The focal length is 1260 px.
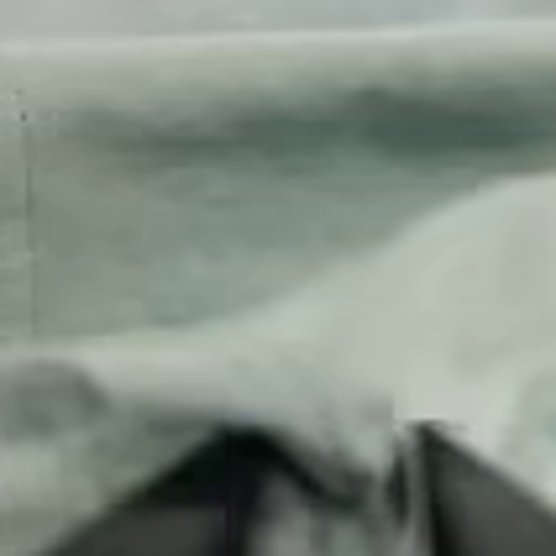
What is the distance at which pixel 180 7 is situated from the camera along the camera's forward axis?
0.782ft

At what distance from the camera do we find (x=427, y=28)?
263 millimetres

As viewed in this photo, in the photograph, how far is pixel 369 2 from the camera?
25.7 cm

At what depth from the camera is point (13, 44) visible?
0.22 m
